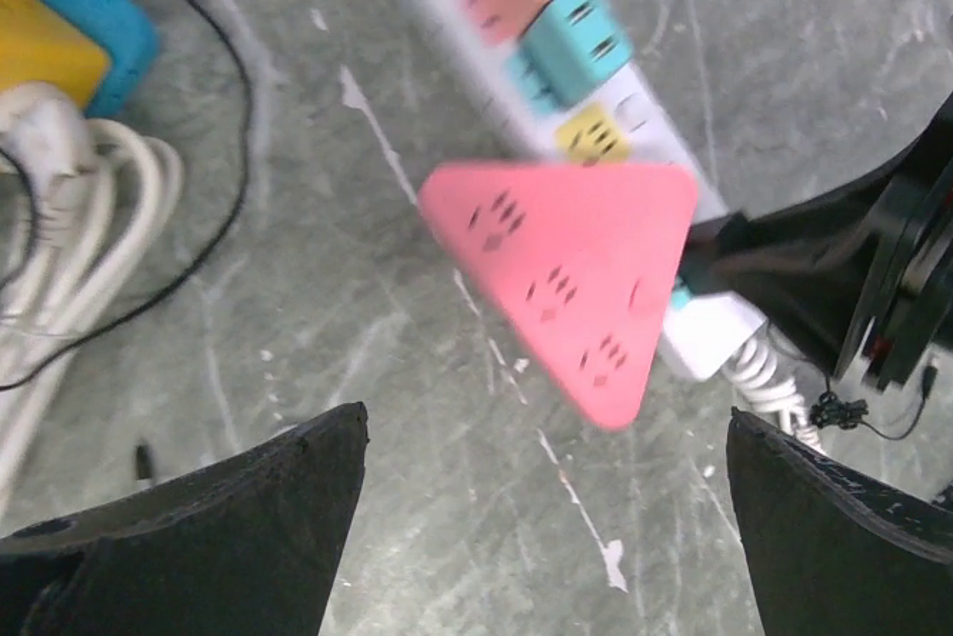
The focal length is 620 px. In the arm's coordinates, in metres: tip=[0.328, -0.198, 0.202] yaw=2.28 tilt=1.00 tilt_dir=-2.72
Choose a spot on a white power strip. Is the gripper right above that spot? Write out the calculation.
White power strip: pixel (615, 127)
Spot straight below the gripper: (417, 395)
Offset right in the picture ≈ 0.094 m
Offset up in the picture ≈ 0.143 m
Picture right, in the arm's axes = (cos(yaw), sin(yaw)) = (cos(2.28), sin(2.28)) = (-0.651, 0.759)
Picture up, in the arm's axes = (-sin(yaw), cos(yaw)) = (-0.759, -0.651)
Move = offset right · picture right + offset up · picture up = 0.094 · (-0.651, 0.759) + 0.143 · (-0.759, -0.651) = (-0.170, -0.022) m
New position = tip + move = (0.328, -0.198) + (-0.170, -0.022) = (0.158, -0.220) m
Length of the move = √((-0.170)² + (-0.022)²) = 0.171 m
Lined up (within 0.02 m)? 0.171 ≥ 0.02, so no
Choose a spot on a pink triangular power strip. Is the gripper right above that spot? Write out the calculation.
Pink triangular power strip: pixel (560, 235)
Spot straight below the gripper: (417, 395)
Offset right in the picture ≈ 0.054 m
Offset up in the picture ≈ 0.077 m
Picture right, in the arm's axes = (cos(yaw), sin(yaw)) = (cos(2.28), sin(2.28)) = (-0.651, 0.759)
Picture up, in the arm's axes = (-sin(yaw), cos(yaw)) = (-0.759, -0.651)
Move = offset right · picture right + offset up · picture up = 0.054 · (-0.651, 0.759) + 0.077 · (-0.759, -0.651) = (-0.094, -0.009) m
New position = tip + move = (0.328, -0.198) + (-0.094, -0.009) = (0.234, -0.207) m
Length of the move = √((-0.094)² + (-0.009)²) = 0.094 m
Lined up (within 0.02 m)? 0.094 ≥ 0.02, so no
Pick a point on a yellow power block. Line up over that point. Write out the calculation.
Yellow power block: pixel (26, 49)
Spot straight below the gripper: (417, 395)
Offset right in the picture ≈ -0.148 m
Offset up in the picture ≈ 0.123 m
Picture right, in the arm's axes = (cos(yaw), sin(yaw)) = (cos(2.28), sin(2.28)) = (-0.651, 0.759)
Picture up, in the arm's axes = (-sin(yaw), cos(yaw)) = (-0.759, -0.651)
Move = offset right · picture right + offset up · picture up = -0.148 · (-0.651, 0.759) + 0.123 · (-0.759, -0.651) = (0.003, -0.192) m
New position = tip + move = (0.328, -0.198) + (0.003, -0.192) = (0.331, -0.390) m
Length of the move = √(0.003² + (-0.192)²) = 0.192 m
Lined up already (within 0.02 m)? 0.192 ≥ 0.02, so no
